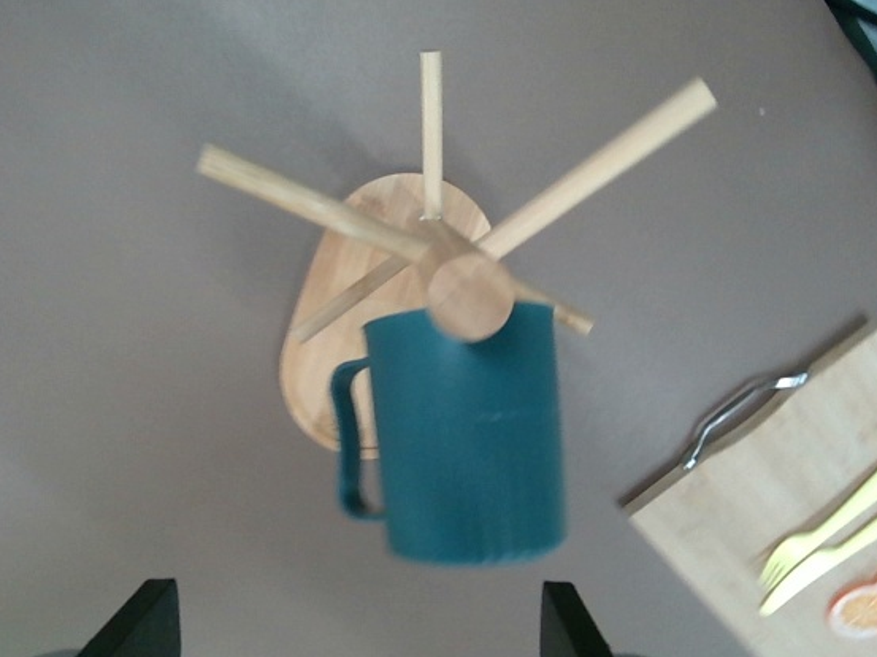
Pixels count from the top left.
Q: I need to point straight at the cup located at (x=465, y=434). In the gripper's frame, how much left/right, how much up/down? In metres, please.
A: Right by 0.034m / up by 0.040m
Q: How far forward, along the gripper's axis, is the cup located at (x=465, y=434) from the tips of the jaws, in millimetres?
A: 58mm
